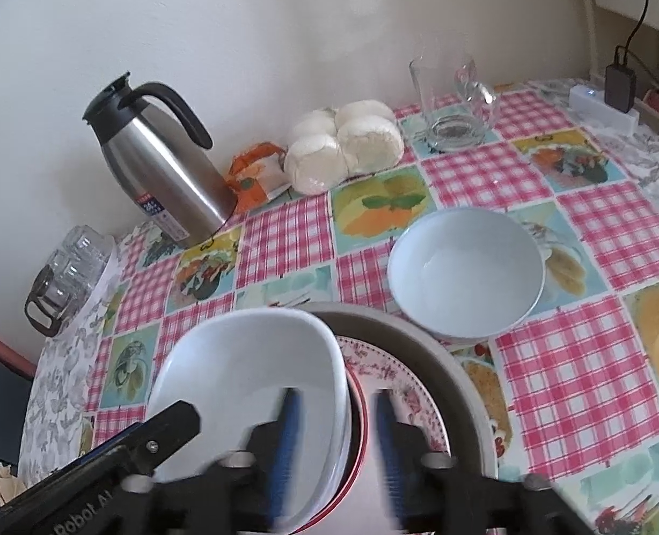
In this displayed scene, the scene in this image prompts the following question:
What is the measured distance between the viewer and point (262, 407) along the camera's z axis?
0.159 metres

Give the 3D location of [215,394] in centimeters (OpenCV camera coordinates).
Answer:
(-6.2, 6.8, 16.2)

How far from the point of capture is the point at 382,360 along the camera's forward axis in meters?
0.202

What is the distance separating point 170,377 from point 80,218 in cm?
71.9

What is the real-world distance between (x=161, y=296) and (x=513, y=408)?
1.457ft

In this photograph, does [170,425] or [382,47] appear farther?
[382,47]

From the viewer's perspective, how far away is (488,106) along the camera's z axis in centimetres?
30.4

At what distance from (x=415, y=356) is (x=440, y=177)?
242mm

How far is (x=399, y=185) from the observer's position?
1.221 feet

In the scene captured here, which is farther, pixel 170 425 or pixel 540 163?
pixel 540 163

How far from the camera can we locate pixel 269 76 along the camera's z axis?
490mm

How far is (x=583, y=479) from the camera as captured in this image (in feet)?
0.448

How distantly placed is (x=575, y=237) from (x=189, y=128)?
1.443ft

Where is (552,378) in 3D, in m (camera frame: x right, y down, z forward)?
(0.163, 0.076, 0.191)

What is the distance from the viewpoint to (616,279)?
208mm

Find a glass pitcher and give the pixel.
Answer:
[450,104]

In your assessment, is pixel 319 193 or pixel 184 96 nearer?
pixel 319 193

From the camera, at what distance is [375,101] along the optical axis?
400 mm
